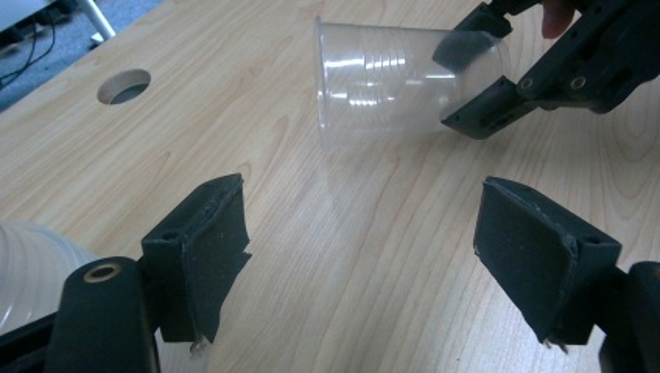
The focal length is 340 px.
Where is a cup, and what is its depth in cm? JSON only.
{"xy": [399, 75], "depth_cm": 17.1}
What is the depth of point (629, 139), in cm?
21.6
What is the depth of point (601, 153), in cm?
21.3
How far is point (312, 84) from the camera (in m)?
0.28
